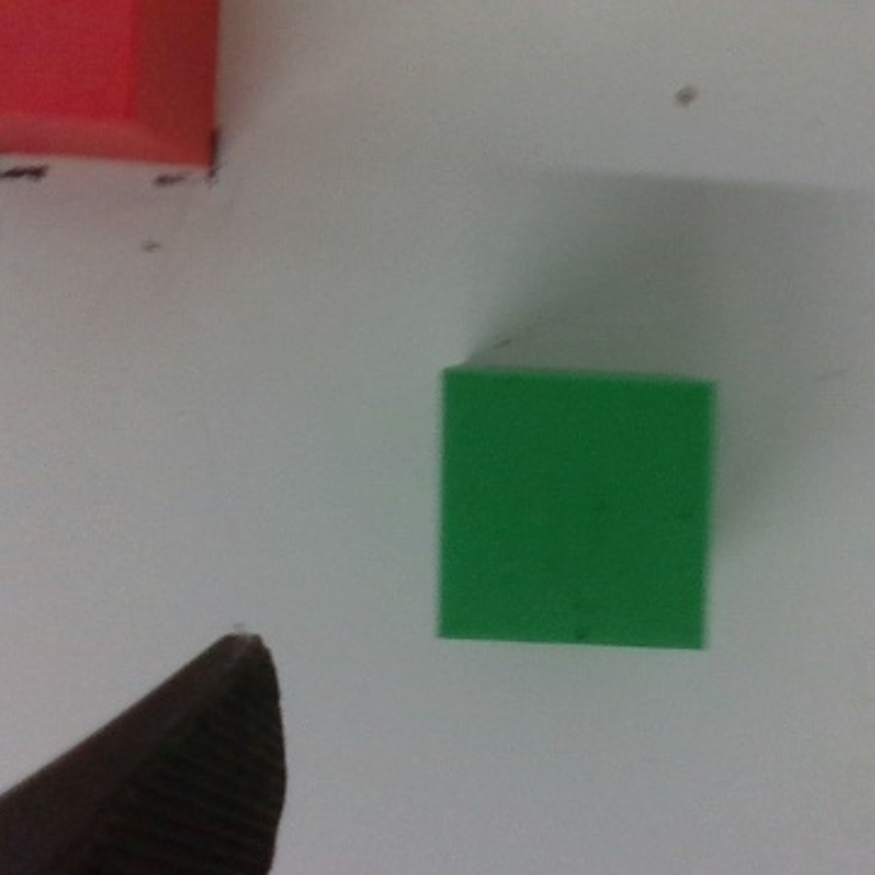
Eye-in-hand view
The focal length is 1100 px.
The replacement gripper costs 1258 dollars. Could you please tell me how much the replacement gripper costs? 1258 dollars
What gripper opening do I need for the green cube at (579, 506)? 0.047 m
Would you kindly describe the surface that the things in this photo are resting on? They are resting on a plain, pale surface with a few small dark marks.
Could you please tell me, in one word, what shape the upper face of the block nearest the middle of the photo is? Square
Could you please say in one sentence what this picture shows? The picture shows a green block and part of a red block on a pale surface, with a dark, ridged gripper finger at the lower left.
